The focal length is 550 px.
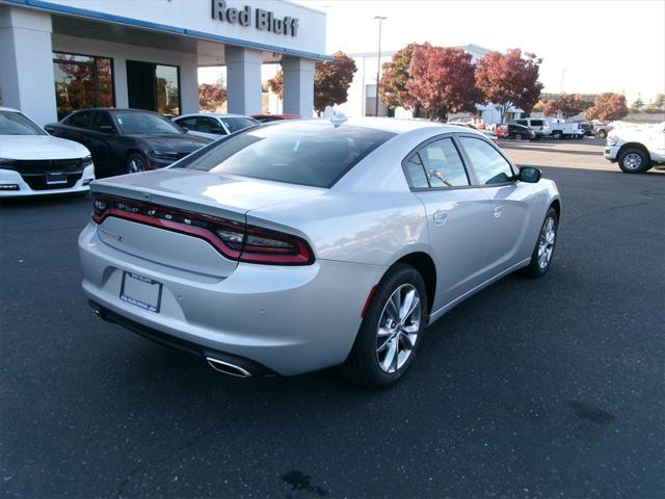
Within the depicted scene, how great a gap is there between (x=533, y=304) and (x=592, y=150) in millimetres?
30185

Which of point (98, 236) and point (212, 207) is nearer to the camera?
point (212, 207)

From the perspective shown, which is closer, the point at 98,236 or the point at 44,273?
the point at 98,236

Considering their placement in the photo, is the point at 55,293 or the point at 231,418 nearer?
the point at 231,418

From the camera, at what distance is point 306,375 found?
3.39 metres

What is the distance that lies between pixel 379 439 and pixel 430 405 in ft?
1.50

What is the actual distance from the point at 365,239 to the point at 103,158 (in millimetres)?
8846

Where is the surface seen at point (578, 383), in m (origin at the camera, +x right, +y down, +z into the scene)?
(1.52, 0.83, 3.42)

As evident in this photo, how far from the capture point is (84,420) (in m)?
2.82

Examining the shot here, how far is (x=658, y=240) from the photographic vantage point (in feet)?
24.6

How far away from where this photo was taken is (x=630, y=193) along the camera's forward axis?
12219 millimetres

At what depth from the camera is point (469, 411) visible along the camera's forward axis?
10.00 ft

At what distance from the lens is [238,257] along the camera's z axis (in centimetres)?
257

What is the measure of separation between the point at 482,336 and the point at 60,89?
17992 millimetres

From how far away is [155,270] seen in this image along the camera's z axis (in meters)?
2.78

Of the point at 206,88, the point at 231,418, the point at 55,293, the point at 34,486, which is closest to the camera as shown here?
the point at 34,486

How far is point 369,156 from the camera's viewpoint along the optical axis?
3.30 metres

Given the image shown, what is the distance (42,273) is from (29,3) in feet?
33.6

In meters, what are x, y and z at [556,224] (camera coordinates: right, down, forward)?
(2.36, -0.27, 5.82)

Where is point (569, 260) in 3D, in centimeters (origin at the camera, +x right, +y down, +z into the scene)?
(271, 12, 631)

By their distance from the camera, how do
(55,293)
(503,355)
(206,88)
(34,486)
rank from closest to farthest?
1. (34,486)
2. (503,355)
3. (55,293)
4. (206,88)

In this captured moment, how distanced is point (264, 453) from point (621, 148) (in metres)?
18.0

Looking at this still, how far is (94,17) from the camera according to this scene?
1392cm
